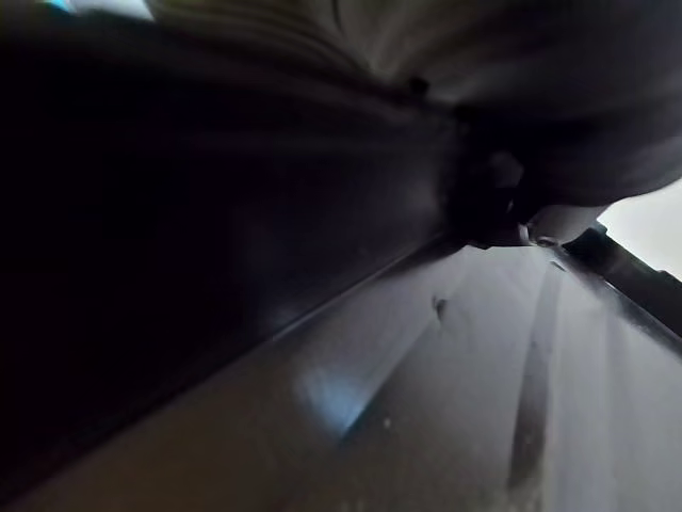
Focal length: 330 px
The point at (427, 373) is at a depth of 3.4 inches.
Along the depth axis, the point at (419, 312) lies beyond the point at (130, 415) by 1.8 inches.
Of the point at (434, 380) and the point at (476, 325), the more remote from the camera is the point at (476, 325).
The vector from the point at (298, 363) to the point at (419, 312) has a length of 1.6 inches.
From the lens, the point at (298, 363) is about 2.8 inches away.
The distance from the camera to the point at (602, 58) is 2.3 inches.
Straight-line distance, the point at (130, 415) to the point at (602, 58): 3.9 inches.
